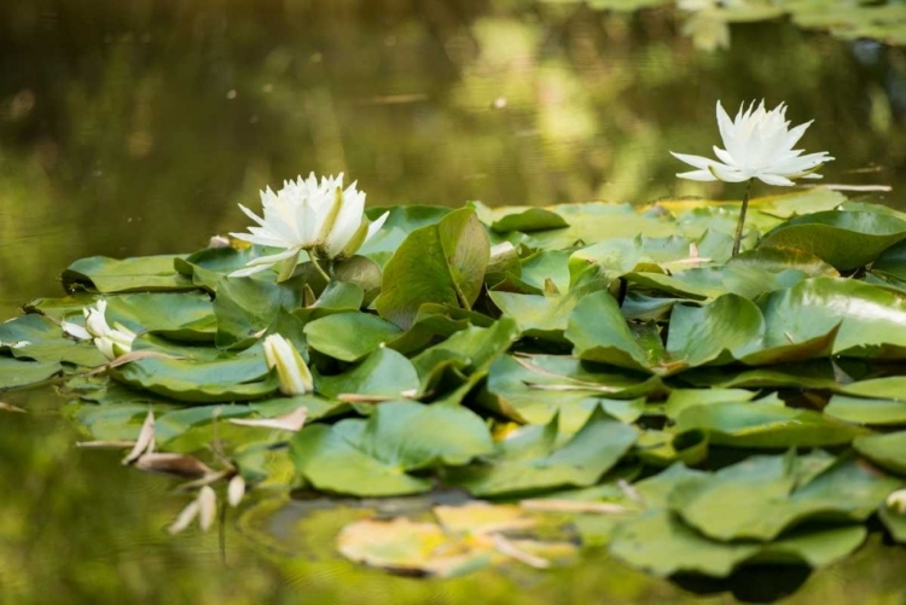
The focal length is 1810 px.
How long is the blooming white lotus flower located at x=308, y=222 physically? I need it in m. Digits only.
0.13
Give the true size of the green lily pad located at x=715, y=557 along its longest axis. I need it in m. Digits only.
0.16
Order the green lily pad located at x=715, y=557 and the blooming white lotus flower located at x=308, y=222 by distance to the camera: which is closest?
green lily pad
